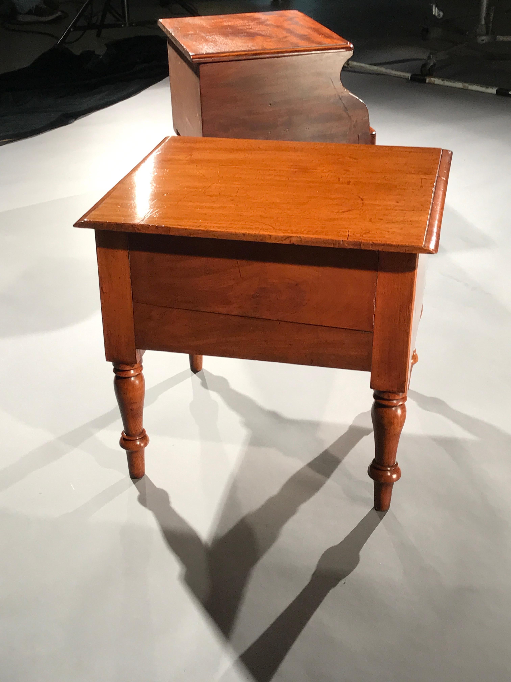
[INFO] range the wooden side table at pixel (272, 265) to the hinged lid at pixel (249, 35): 106 cm.
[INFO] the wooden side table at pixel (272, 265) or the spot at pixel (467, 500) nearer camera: The wooden side table at pixel (272, 265).
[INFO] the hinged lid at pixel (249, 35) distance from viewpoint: 258 cm.
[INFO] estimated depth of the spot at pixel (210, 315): 177 cm.
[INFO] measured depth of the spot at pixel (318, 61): 244 cm.
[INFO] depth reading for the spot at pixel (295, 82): 245 cm.
